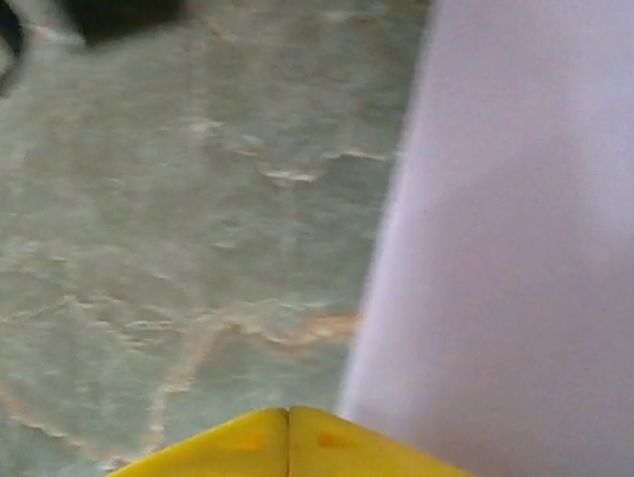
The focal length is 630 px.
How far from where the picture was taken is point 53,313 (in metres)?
0.168

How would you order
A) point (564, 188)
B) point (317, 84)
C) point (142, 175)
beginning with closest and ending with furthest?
1. point (564, 188)
2. point (317, 84)
3. point (142, 175)

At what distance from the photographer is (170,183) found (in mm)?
141

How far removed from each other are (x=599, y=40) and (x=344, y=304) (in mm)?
60

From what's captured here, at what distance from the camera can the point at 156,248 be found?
14.4 cm

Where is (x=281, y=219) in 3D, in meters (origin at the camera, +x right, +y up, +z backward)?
(-0.007, 0.004, -0.124)

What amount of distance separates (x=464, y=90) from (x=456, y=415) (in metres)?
0.053

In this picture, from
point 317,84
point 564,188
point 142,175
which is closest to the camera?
point 564,188

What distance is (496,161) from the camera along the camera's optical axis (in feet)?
0.327

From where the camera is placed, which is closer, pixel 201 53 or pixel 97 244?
pixel 201 53

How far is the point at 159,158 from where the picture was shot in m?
0.143

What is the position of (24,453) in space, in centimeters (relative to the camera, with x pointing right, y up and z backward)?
(-8.3, -6.1, -17.7)

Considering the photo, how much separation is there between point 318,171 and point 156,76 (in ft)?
0.170

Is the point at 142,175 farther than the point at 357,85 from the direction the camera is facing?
Yes

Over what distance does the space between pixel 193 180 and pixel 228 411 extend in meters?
0.050

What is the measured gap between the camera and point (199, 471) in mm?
73

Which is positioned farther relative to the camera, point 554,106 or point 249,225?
point 249,225

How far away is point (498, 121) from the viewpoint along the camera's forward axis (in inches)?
3.91

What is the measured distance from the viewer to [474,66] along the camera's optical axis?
0.101 metres

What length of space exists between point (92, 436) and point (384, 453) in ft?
0.352

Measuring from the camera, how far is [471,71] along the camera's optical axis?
102 mm

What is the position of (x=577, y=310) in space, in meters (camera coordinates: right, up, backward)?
(0.038, -0.010, -0.094)

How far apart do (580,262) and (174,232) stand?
0.085 meters
